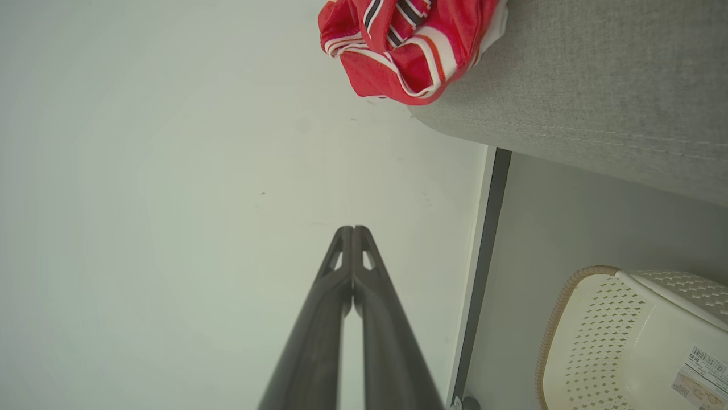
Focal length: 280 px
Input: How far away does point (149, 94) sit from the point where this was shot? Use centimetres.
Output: Along the camera's viewing axis, point (149, 94) is 50.5 cm out.
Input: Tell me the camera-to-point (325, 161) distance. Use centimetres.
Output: The distance between the lens and point (325, 161) is 60.5 cm.
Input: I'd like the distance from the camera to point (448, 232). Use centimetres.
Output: Seen from the camera, point (448, 232) lies at a depth of 71.8 cm.
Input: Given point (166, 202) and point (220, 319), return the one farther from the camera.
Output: Of point (166, 202) and point (220, 319), the more remote from the camera is point (220, 319).
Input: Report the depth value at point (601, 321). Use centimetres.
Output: Measured from the camera, point (601, 321) is 40.5 cm away.
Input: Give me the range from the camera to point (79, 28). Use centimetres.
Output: The distance from the camera to point (79, 28) is 43.9 cm.
